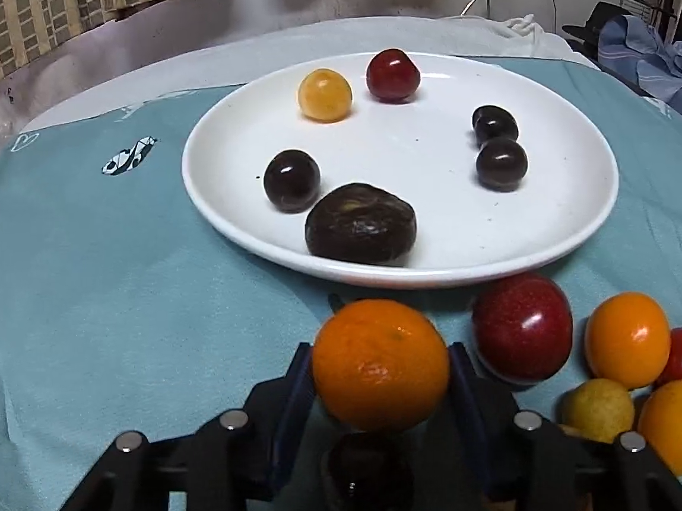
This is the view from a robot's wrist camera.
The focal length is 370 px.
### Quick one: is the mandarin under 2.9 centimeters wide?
no

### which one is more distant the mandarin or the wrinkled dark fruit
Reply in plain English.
The wrinkled dark fruit is the farther one.

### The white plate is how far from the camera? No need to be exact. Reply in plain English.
Its depth is about 18 centimeters.

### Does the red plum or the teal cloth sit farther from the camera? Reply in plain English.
Probably the teal cloth.

